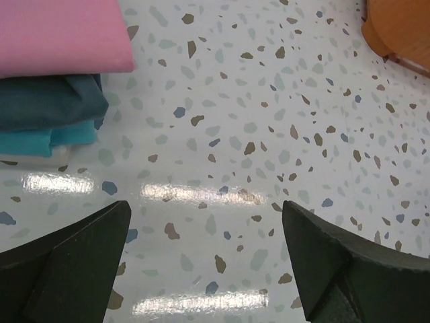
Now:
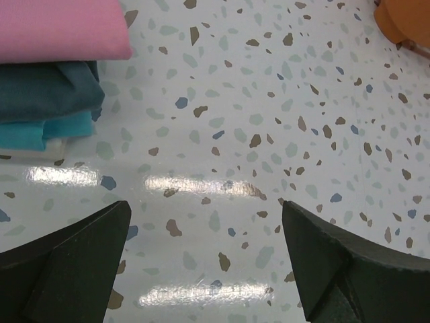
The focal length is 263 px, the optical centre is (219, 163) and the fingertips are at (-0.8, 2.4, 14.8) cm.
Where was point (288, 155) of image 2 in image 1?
[281, 162]
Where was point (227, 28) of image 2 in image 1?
[222, 42]
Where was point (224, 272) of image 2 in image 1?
[220, 273]
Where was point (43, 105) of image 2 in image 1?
[52, 114]
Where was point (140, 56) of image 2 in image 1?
[140, 68]
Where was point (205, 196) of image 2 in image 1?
[202, 200]
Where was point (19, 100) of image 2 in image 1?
[29, 110]
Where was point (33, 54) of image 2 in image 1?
[45, 68]
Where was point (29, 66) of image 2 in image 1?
[39, 78]
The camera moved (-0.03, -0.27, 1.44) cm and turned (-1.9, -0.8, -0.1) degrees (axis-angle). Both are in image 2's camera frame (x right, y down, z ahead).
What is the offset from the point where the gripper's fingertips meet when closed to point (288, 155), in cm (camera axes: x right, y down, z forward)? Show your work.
Match in image 1: (281, 162)
Lens distortion: small
Corrected for the turn = (281, 162) rotated by (1.9, 0.8, 0.1) degrees = (285, 153)
Disparity in x = 285 - 288 = -3 px, too small to triangulate
Depth by eye ≈ 32.0 cm
Right of the camera = (x - centre x) * depth / focal length = (288 - 219) * 32.0 / 263 = 8.4 cm
Down from the camera = (y - centre y) * depth / focal length = (155 - 163) * 32.0 / 263 = -1.0 cm
Offset = (right, down, depth) - fingertips = (8.4, -1.0, 32.0) - (-0.8, 2.4, 14.8) = (9.2, -3.4, 17.2) cm
Between the fingers? no
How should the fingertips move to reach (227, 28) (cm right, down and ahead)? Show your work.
Match in image 1: (222, 42)
Lens distortion: small
Corrected for the turn = (222, 42) rotated by (1.9, 0.8, 0.1) degrees = (226, 31)
Disparity in y = 31 - 28 = 3 px, too small to triangulate
Depth by eye ≈ 33.1 cm
Right of the camera = (x - centre x) * depth / focal length = (227 - 219) * 33.1 / 263 = 1.0 cm
Down from the camera = (y - centre y) * depth / focal length = (28 - 163) * 33.1 / 263 = -17.0 cm
Offset = (right, down, depth) - fingertips = (1.0, -17.0, 33.1) - (-0.8, 2.4, 14.8) = (1.8, -19.4, 18.3) cm
Between the fingers? no
